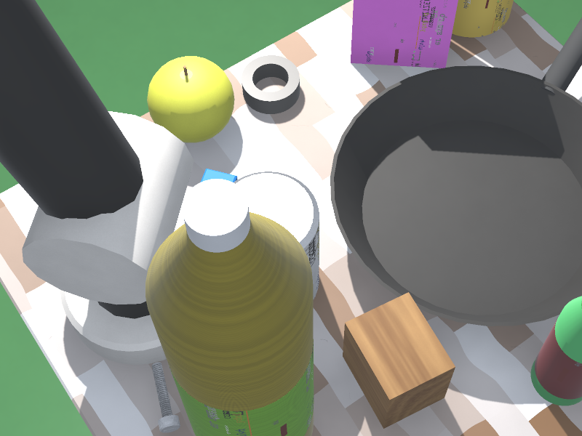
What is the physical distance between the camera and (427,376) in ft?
2.105

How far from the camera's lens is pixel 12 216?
0.787 m

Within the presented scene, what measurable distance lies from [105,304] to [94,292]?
6.4cm

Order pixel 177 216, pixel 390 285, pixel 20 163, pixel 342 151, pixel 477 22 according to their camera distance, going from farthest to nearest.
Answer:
pixel 477 22, pixel 342 151, pixel 390 285, pixel 177 216, pixel 20 163

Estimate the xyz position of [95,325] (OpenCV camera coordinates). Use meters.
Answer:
(-0.145, 0.080, 0.698)

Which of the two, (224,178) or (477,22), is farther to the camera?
(477,22)

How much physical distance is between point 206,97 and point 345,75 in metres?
0.149

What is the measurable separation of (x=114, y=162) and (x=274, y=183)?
0.141 meters

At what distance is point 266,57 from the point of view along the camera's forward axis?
2.760 feet

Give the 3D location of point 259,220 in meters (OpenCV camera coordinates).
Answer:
(-0.016, 0.001, 0.467)

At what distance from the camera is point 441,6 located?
78.5 cm

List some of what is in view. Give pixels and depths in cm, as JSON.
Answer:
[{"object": "bolt", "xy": [163, 396], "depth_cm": 69.5}]

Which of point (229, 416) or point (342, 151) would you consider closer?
point (229, 416)

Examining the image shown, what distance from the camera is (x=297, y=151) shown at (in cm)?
81.3

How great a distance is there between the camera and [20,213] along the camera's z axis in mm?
789

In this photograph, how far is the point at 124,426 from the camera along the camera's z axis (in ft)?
2.279

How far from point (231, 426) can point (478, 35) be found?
1.532 ft

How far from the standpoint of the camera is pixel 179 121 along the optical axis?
2.533ft
